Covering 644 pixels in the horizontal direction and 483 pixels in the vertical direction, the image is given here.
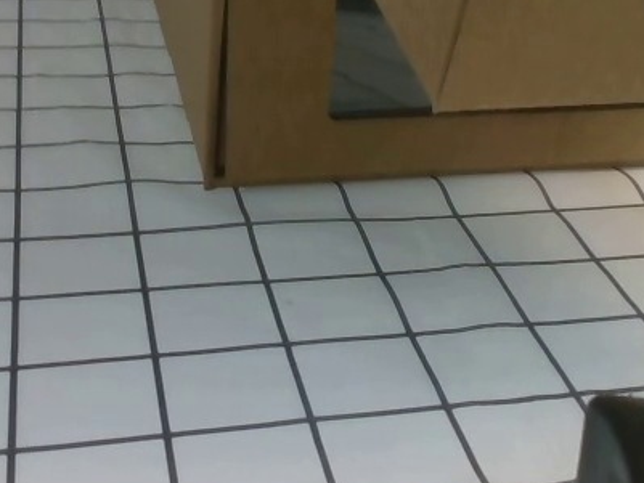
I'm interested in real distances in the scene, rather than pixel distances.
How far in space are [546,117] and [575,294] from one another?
9.4 centimetres

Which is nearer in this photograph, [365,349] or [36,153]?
[365,349]

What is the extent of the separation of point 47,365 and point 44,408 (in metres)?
0.019

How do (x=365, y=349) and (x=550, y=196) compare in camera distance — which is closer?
(x=365, y=349)

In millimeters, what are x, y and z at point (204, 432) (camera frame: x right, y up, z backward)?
(-36, -58, -295)

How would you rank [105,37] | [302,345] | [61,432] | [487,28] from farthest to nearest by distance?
[105,37], [302,345], [61,432], [487,28]

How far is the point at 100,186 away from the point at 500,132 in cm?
17.4

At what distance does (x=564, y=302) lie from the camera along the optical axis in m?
0.369

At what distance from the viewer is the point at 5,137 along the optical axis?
42.5 cm

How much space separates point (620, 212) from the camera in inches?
16.72

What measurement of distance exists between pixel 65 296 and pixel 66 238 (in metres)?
0.036

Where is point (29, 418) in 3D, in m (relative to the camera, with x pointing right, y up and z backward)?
(-0.089, -0.054, -0.292)

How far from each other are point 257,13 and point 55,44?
0.600ft

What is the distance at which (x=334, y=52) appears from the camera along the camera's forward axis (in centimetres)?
38.3

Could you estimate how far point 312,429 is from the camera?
0.300 m

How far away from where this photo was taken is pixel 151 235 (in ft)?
1.232

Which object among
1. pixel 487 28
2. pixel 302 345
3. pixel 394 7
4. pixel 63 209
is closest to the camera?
pixel 487 28

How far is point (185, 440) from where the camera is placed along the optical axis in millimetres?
291

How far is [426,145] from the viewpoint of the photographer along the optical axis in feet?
1.385

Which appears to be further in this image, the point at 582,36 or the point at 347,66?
the point at 347,66

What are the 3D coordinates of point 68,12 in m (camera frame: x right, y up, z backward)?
(-0.141, 0.128, -0.542)

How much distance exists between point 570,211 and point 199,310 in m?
0.173

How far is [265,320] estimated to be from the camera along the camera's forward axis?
0.341 metres
